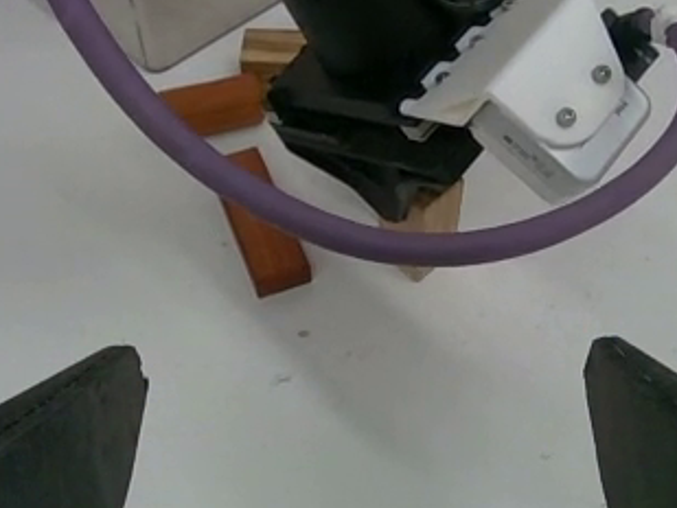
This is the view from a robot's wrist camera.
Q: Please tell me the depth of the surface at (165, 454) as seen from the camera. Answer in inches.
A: Approx. 15.6 inches
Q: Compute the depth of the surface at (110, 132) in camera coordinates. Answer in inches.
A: Approx. 20.3 inches
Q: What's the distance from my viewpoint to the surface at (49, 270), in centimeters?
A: Approx. 45.7 centimeters
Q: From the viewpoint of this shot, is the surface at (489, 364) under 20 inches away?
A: Yes
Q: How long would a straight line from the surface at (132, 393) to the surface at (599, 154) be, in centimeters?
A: Approx. 16.8 centimeters
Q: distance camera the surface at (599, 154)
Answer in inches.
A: Approx. 10.2 inches
